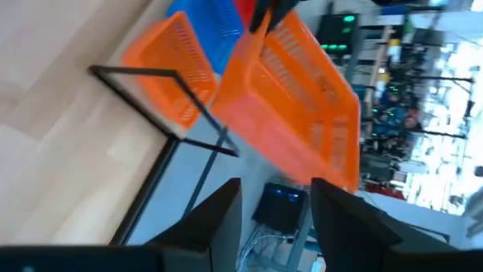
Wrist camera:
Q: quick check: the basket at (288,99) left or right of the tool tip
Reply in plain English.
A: Easy: right.
